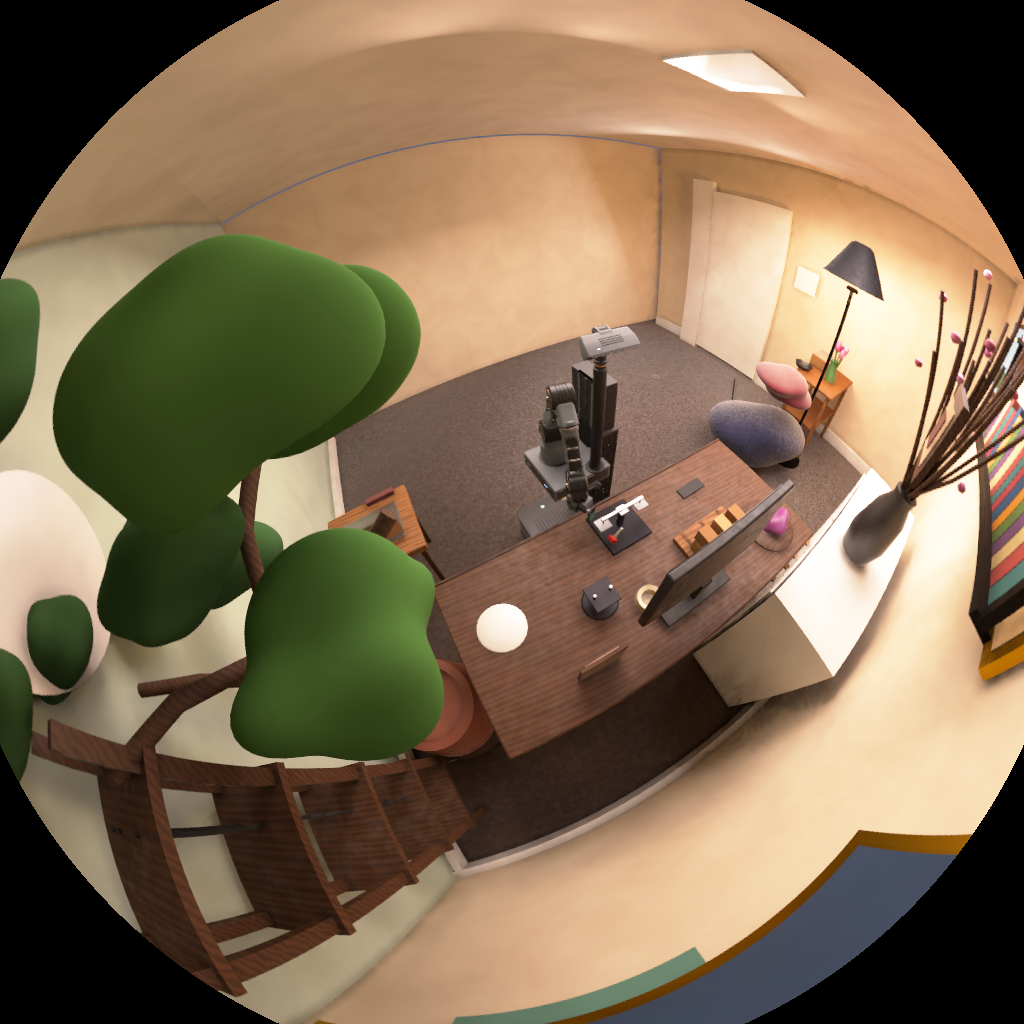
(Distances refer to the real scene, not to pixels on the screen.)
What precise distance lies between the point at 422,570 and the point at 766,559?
151.0cm

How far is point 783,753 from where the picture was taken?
2.337 feet

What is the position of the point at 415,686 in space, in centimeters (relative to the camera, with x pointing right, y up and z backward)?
(-10.6, -19.1, -32.8)

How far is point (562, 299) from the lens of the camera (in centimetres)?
357.2

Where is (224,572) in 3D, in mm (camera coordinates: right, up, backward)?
(-401, -84, -348)

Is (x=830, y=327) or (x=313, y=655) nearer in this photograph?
(x=313, y=655)

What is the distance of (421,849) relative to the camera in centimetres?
76.4

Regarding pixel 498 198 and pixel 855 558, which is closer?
pixel 855 558

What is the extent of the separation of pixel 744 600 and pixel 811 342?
10.504 feet

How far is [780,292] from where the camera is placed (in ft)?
7.336

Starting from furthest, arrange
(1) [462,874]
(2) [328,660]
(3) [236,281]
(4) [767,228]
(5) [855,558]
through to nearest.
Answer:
(4) [767,228] → (1) [462,874] → (5) [855,558] → (2) [328,660] → (3) [236,281]

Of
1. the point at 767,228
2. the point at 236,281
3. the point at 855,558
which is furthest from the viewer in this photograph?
the point at 767,228

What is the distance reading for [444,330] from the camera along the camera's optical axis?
3289 mm

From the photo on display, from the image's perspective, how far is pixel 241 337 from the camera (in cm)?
14.3

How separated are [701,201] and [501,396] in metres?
3.418

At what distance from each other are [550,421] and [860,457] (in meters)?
3.638

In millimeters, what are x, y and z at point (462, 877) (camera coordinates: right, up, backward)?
(-257, -1901, -1006)

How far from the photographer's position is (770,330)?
2.633m

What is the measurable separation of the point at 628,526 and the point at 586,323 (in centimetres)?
365.4

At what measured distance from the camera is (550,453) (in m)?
1.529

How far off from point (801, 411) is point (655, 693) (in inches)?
112.74

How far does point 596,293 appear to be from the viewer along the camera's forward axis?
3671 mm

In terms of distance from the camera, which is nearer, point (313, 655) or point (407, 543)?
point (313, 655)
